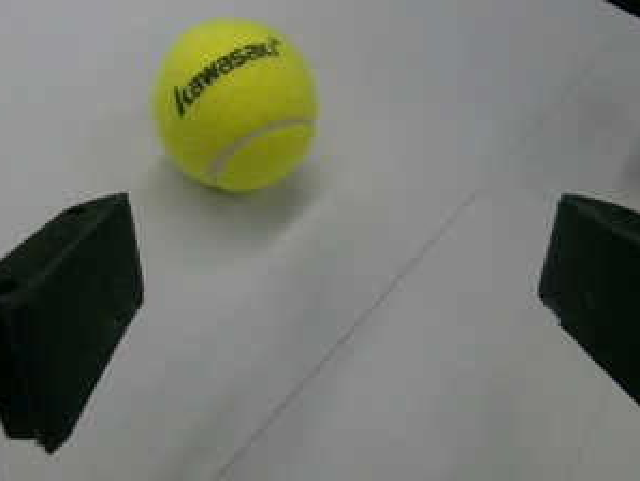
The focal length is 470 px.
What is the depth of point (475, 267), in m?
0.210
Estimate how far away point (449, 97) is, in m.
0.274
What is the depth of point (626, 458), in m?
0.174
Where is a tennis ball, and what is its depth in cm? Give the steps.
Position in the image: (233, 89)
Endpoints: (153, 105), (314, 105)
Size in the image = 314 - 153 = 161 px
Physical size: about 6.0 cm
Distance = focal length * physical size / size in the image = 470 * 6.0 / 161 = 17.5 cm
